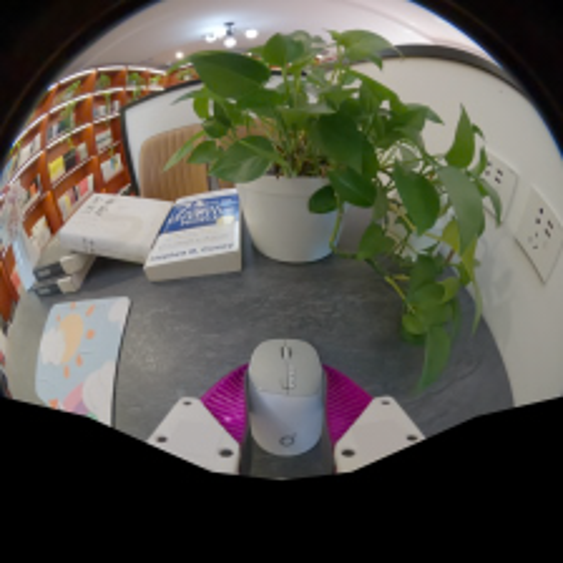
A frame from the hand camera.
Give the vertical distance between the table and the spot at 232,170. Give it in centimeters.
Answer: about 15.4 cm
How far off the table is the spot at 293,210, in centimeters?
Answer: about 8.9 cm
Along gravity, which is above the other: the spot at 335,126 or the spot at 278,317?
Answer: the spot at 335,126
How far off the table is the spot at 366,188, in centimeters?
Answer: about 13.5 cm
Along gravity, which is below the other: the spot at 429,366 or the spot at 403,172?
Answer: the spot at 429,366
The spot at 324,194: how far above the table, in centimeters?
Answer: about 11.1 cm
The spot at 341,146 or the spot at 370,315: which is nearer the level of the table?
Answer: the spot at 370,315
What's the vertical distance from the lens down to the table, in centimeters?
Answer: about 20.0 cm
